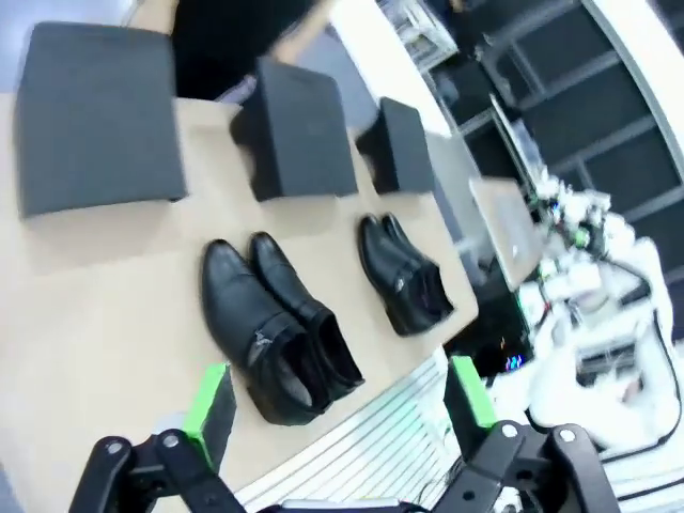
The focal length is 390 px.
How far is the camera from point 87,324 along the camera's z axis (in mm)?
371

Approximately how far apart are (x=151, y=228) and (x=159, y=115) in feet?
0.491

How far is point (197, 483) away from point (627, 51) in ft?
15.682

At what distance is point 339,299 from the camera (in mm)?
703

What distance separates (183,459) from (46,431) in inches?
13.99

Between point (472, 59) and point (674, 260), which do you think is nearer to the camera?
point (674, 260)

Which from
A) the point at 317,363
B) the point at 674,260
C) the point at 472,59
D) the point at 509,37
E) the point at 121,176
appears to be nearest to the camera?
the point at 121,176

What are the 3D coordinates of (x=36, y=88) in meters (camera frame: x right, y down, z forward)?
(-0.343, -0.196, 0.306)

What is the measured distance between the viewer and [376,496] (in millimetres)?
762

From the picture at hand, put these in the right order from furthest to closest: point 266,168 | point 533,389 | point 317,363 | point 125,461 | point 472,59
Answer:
point 472,59 > point 533,389 > point 266,168 > point 317,363 > point 125,461

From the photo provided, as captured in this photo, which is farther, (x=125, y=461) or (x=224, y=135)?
(x=224, y=135)

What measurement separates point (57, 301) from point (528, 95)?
5086 mm

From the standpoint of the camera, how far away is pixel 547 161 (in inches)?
165.17

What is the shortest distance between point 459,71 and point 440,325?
488.0 cm

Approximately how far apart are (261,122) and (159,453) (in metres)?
0.588

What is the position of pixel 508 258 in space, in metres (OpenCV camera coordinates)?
(0.896, -0.024, 1.951)

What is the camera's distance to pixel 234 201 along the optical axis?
604 millimetres

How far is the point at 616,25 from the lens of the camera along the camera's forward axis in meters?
2.836

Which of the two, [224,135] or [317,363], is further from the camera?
[224,135]

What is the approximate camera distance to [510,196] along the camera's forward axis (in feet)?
8.279

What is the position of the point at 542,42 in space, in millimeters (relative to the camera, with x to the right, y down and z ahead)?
(2483, -2719, 3783)

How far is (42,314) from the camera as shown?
13.09 inches

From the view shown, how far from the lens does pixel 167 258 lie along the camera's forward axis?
0.480 meters
